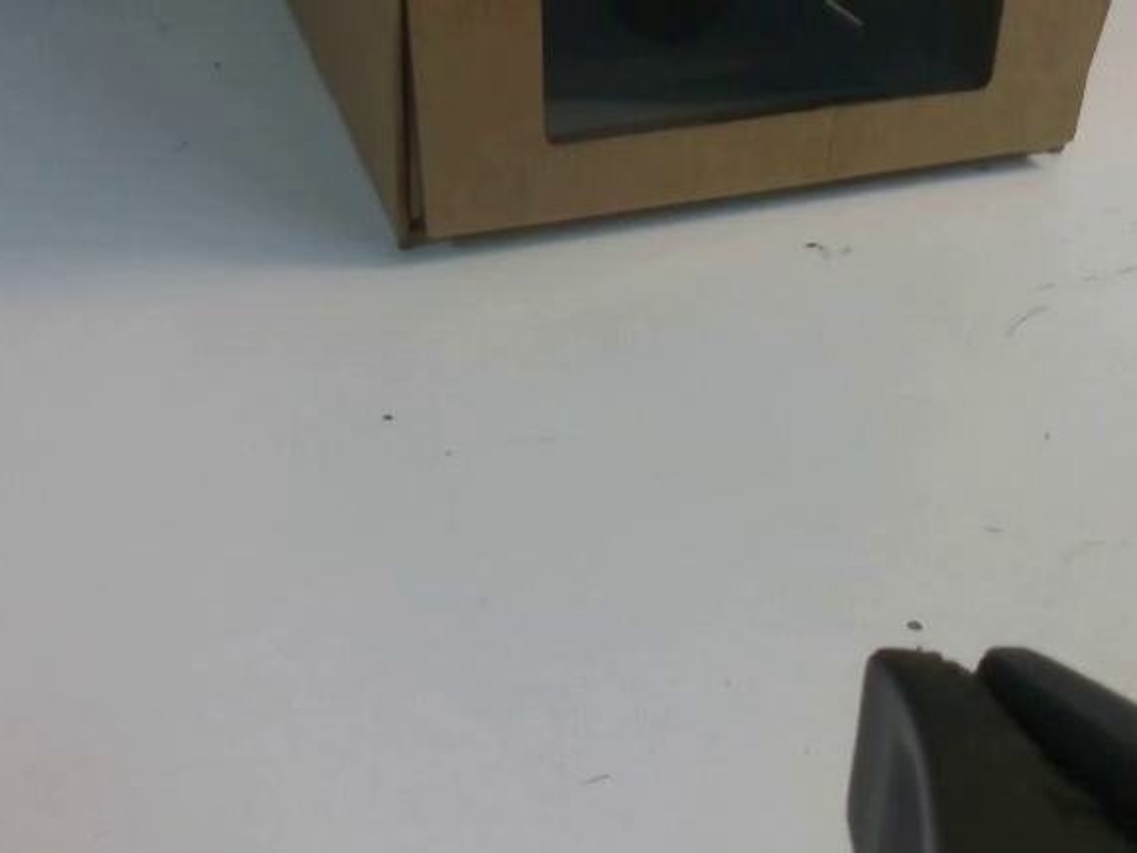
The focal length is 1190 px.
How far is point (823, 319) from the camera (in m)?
0.400
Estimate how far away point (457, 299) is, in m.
0.414
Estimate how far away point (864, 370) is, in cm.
37.7
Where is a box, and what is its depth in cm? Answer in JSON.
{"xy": [496, 113], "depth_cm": 41.3}
